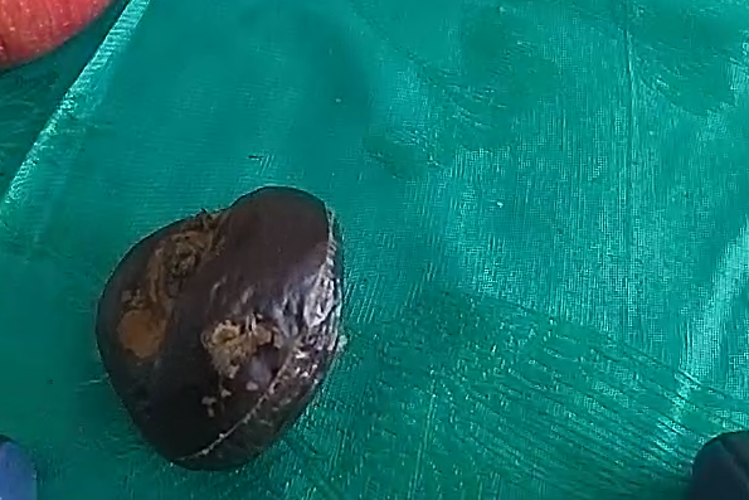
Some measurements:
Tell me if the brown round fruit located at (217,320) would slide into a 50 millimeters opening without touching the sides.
yes
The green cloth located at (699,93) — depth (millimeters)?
160 millimeters
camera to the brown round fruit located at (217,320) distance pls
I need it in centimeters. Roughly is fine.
10 centimeters
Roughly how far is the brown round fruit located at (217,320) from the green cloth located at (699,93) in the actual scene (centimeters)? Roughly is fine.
12 centimeters
